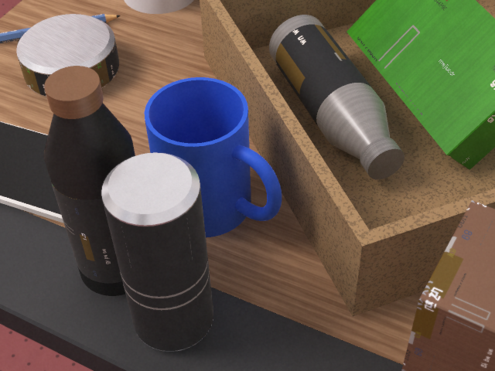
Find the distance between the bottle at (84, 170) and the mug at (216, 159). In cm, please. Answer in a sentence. I get 10 centimeters.
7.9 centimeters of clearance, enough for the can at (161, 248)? yes
